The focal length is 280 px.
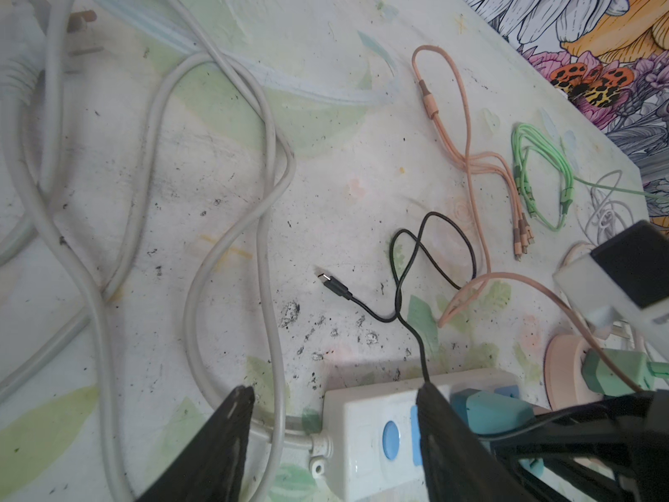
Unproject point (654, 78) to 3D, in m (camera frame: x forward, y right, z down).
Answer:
(0.494, 0.577, -0.290)

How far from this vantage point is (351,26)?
28.0 centimetres

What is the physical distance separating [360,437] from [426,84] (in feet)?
1.095

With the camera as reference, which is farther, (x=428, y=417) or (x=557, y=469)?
(x=557, y=469)

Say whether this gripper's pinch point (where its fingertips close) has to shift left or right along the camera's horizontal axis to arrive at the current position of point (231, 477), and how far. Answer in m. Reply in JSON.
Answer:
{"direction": "left", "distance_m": 0.029}

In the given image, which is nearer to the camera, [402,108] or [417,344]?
[417,344]

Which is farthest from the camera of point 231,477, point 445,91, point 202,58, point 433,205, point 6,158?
point 445,91

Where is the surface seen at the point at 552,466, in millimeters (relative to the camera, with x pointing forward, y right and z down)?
(176, 134, 123)

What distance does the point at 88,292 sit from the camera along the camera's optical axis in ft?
0.459

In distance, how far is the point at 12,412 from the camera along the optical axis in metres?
0.130

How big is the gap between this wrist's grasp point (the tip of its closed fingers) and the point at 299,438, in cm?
11.1

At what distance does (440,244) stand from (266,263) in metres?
0.175

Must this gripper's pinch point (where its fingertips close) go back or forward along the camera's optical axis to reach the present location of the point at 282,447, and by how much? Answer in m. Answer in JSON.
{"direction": "forward", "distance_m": 0.075}

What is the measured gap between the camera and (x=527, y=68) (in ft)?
1.498

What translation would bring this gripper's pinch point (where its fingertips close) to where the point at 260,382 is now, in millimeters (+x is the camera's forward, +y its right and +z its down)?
(85, -47, 29)

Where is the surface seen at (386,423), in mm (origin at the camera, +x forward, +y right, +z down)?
(184, 34, 103)

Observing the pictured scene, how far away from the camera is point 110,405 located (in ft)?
0.474

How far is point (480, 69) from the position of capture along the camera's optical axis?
0.383 m

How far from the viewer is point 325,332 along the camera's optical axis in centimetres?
20.7

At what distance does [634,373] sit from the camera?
269mm

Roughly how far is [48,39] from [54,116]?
0.034 metres

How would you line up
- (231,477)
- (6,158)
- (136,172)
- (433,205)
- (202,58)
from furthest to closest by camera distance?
(433,205) → (202,58) → (136,172) → (6,158) → (231,477)

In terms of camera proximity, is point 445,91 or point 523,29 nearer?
point 445,91

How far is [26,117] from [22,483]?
0.535 ft

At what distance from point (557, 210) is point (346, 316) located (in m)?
0.386

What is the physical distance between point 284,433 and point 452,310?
0.592ft

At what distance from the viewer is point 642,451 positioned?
12.2cm
